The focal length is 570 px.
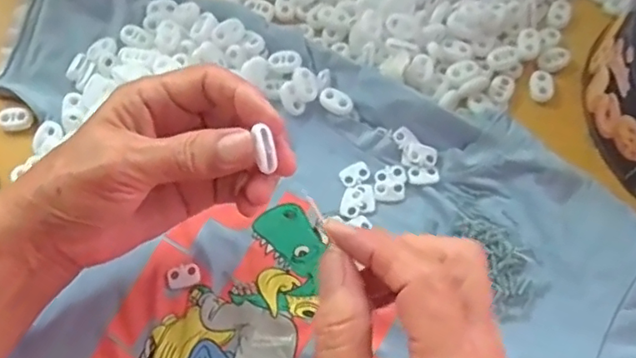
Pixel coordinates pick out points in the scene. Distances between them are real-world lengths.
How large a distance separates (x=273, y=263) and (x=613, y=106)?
226 mm

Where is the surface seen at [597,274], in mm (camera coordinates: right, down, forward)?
(162, 56, 341)

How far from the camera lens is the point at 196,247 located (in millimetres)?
333

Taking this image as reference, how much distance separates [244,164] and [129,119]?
0.199ft

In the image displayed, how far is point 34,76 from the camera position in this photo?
0.37m

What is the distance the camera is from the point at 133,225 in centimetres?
28.2

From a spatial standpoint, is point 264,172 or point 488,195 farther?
point 488,195

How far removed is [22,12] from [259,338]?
0.922 feet

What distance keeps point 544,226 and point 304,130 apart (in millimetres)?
158

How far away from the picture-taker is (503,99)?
1.246 feet

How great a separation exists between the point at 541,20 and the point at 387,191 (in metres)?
0.17

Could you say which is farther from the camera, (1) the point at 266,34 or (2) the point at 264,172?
(1) the point at 266,34

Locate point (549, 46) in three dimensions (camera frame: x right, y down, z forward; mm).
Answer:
(158, -91, 401)

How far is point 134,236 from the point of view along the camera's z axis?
29.0cm

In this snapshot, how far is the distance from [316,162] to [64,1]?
0.21 meters

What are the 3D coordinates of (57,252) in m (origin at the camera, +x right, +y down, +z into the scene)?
(-0.126, 0.036, 0.266)

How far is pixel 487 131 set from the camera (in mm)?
360

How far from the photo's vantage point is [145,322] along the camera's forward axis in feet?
1.03

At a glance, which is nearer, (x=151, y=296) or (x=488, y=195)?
(x=151, y=296)

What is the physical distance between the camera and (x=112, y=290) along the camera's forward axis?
1.053 feet

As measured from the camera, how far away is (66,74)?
0.37 metres

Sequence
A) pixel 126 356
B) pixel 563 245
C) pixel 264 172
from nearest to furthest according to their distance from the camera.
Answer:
pixel 264 172
pixel 126 356
pixel 563 245

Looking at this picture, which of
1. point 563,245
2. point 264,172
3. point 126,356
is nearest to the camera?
point 264,172
